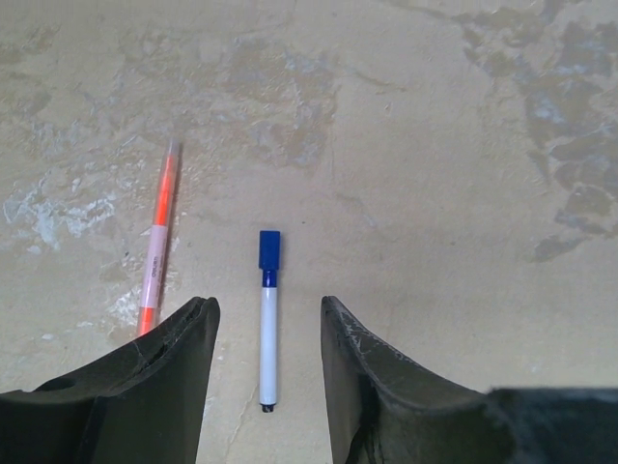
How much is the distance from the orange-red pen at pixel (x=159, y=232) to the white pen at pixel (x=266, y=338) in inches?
4 inches
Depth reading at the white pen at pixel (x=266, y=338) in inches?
10 inches
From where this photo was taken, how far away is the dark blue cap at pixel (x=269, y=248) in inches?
10 inches
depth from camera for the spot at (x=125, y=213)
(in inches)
10 inches
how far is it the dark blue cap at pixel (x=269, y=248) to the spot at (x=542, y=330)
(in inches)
7 inches
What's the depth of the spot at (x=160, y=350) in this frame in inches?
4 inches
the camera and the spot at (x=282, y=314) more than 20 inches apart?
no
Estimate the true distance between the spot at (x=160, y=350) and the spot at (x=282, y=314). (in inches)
6 inches
